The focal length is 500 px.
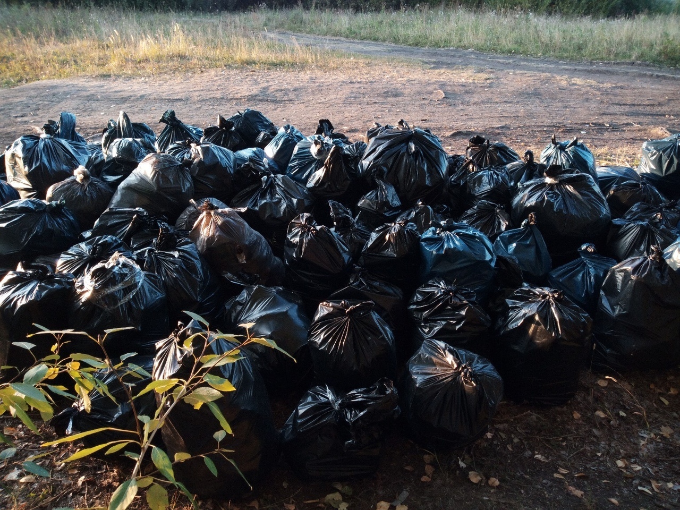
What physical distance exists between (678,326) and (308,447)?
212cm

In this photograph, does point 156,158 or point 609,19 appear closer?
point 156,158

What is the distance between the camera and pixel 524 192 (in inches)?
134

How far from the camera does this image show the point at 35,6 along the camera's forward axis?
17906 millimetres

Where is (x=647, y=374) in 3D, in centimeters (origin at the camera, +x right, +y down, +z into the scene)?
(180, 70, 293)

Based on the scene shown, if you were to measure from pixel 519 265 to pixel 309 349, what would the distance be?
137 cm

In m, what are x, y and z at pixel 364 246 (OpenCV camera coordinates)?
(0.15, -0.05, 3.05)

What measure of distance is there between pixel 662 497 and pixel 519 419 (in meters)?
0.67

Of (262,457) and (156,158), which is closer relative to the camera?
(262,457)

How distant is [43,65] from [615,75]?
12.2 m

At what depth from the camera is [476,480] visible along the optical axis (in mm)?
2262

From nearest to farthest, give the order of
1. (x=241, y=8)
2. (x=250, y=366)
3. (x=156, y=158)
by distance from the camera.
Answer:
1. (x=250, y=366)
2. (x=156, y=158)
3. (x=241, y=8)

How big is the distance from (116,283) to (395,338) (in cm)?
148

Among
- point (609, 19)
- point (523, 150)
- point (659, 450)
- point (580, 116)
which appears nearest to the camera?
point (659, 450)

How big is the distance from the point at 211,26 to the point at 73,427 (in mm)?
15162

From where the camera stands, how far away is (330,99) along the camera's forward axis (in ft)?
27.5

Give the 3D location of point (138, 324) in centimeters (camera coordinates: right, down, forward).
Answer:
(-96, 33, 240)

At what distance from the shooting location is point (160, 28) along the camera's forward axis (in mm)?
13734

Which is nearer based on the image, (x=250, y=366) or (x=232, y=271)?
(x=250, y=366)

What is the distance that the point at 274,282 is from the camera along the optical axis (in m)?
3.16

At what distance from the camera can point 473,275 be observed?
2844 mm

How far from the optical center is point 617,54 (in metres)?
12.3

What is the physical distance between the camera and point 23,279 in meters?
2.47
